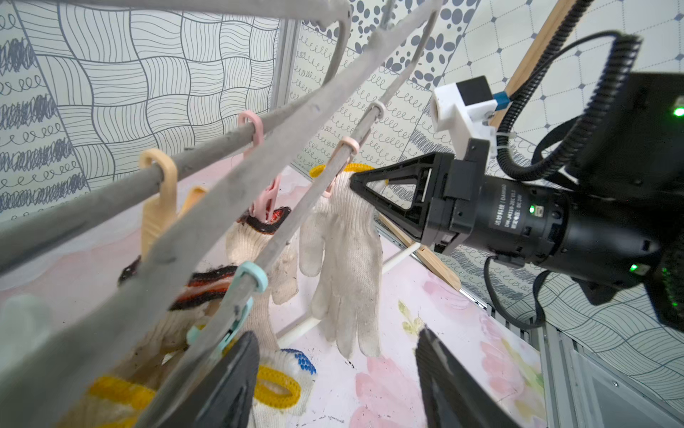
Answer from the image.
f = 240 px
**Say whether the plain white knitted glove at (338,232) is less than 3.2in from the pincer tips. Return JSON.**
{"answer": false}

